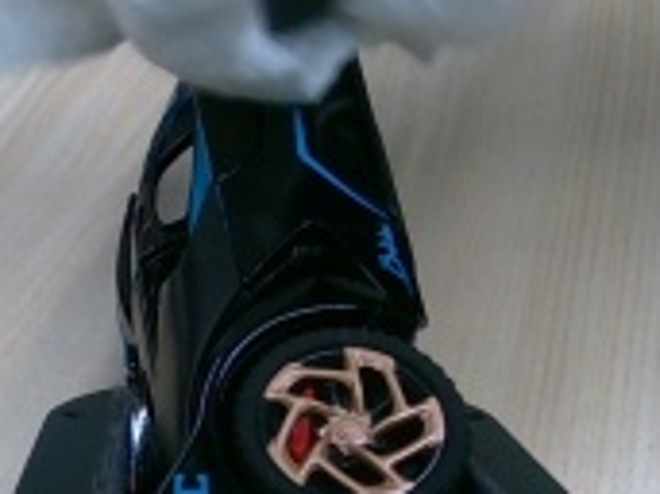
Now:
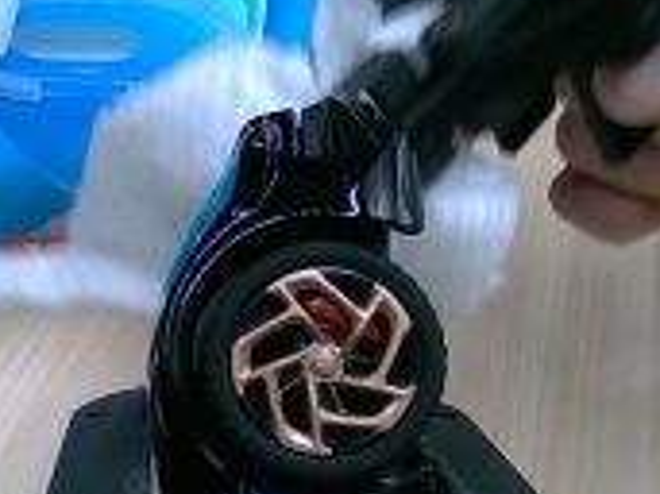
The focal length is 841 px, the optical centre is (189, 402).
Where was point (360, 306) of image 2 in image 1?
moved
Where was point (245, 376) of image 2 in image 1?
moved
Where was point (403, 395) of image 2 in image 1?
moved
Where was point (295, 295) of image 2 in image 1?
moved
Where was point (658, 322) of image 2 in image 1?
out of view
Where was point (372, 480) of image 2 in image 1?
on the gripper
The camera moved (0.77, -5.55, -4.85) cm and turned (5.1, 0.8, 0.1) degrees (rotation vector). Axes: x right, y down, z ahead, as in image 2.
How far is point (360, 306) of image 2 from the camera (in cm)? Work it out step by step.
In image 1: it moved, so can't triangulate
Estimated depth ≈ 8.3 cm
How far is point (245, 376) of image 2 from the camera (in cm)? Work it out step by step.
In image 1: it moved, so can't triangulate
Estimated depth ≈ 8.2 cm
